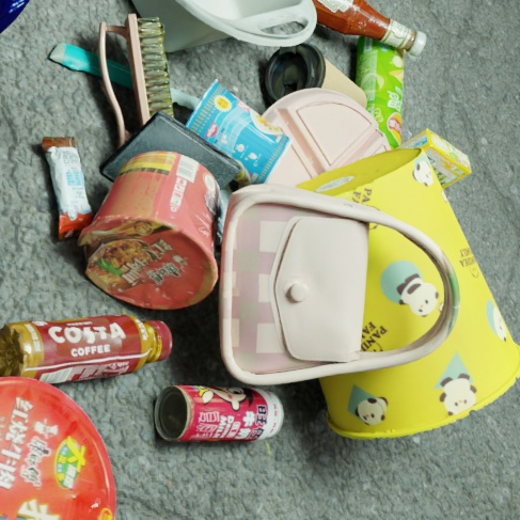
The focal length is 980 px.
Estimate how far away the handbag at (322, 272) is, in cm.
95.9
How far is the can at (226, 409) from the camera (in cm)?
99.3
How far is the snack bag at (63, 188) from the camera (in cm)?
97.6
